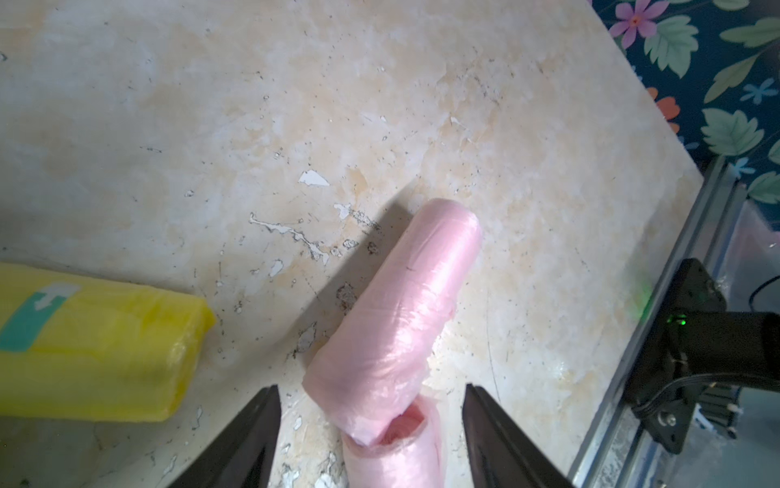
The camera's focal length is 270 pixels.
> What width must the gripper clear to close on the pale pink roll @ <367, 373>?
Somewhere near 4.7 cm.
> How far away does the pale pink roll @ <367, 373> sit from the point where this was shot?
Somewhere near 13.6 cm.
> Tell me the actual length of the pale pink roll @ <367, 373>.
around 13.5 cm
